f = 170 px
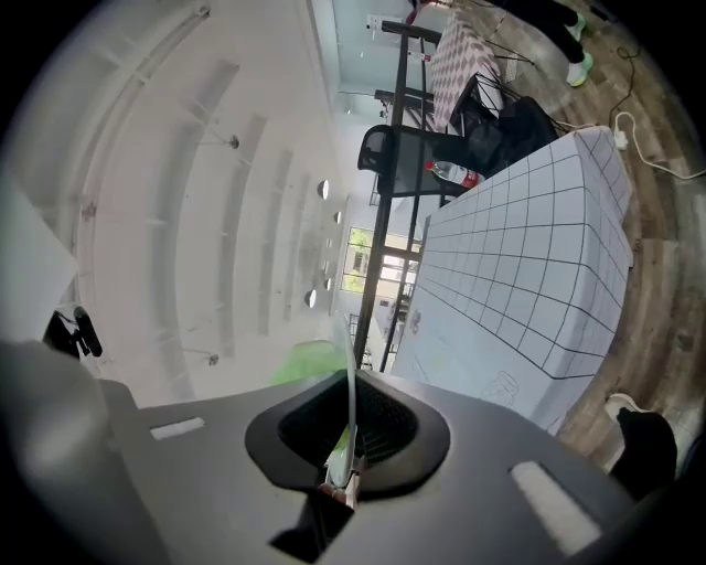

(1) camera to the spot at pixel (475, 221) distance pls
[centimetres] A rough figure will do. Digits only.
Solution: 43
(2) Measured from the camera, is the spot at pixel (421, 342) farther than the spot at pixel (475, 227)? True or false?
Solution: true
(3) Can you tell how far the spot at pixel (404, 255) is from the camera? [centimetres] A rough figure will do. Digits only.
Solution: 101
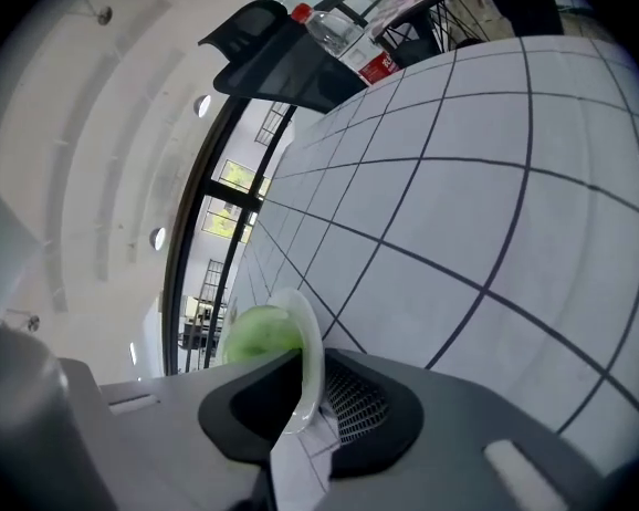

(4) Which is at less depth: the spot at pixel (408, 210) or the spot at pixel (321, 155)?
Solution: spot at pixel (408, 210)
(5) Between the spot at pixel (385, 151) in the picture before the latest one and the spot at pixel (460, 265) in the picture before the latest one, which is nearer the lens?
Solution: spot at pixel (460, 265) in the picture before the latest one
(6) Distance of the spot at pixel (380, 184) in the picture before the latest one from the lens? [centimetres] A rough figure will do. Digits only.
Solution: 79
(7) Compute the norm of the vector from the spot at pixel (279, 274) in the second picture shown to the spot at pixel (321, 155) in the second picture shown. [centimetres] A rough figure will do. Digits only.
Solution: 20
